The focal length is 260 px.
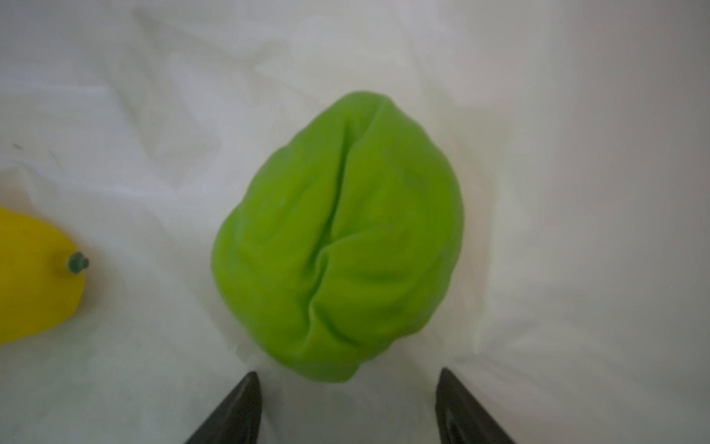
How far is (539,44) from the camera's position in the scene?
194 mm

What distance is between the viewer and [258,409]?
0.085 m

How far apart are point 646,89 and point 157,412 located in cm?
32.7

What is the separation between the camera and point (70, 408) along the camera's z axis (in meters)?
0.088

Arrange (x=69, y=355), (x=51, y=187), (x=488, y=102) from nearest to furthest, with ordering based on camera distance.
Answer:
(x=69, y=355)
(x=51, y=187)
(x=488, y=102)

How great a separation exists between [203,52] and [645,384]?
11.08 inches

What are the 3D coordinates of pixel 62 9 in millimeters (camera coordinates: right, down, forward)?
(-183, -124, 165)

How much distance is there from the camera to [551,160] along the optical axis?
15.5 centimetres

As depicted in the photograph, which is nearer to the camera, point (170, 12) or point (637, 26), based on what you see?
point (170, 12)

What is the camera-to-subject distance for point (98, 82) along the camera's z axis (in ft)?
0.477

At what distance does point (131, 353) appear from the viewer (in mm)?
97

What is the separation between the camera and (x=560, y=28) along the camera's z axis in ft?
0.667

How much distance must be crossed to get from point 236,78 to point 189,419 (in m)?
0.162

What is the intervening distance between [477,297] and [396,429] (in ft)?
0.211

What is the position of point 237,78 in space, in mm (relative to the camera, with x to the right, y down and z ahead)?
(-70, -79, 157)

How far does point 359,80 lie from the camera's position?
0.166 meters

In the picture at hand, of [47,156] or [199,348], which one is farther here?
[47,156]
